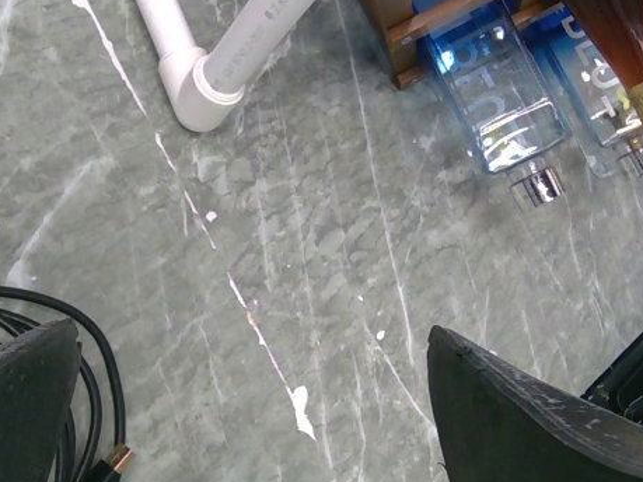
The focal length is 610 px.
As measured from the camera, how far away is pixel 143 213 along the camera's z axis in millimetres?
356

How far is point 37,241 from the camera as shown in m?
0.317

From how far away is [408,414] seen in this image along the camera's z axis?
1.351 ft

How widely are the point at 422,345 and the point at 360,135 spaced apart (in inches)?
6.54

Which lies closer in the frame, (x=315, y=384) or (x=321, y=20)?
(x=315, y=384)

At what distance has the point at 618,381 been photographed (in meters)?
0.543

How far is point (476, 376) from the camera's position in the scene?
115 mm

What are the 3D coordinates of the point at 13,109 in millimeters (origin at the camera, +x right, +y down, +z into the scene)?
(-175, -75, 334)

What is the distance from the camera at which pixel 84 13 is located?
37.9cm

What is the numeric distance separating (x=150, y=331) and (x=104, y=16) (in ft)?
0.681

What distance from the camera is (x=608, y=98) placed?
0.510 metres

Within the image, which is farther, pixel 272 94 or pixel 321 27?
pixel 321 27

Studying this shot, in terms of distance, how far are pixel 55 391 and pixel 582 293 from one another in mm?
520

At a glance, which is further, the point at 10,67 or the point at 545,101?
the point at 545,101

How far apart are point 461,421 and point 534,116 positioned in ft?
1.146

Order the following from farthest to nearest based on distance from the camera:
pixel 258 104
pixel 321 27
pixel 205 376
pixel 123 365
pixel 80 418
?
pixel 321 27, pixel 258 104, pixel 205 376, pixel 123 365, pixel 80 418

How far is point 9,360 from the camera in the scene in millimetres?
108

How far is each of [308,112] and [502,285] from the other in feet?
0.691

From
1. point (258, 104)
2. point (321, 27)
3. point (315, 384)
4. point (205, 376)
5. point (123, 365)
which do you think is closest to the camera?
point (123, 365)

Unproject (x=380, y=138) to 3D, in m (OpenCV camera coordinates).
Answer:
(0.045, -0.081, 0.485)

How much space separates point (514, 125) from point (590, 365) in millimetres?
235

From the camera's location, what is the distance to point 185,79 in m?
0.358

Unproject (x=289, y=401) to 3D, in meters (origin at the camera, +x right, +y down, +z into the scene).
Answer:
(-0.020, 0.098, 0.367)
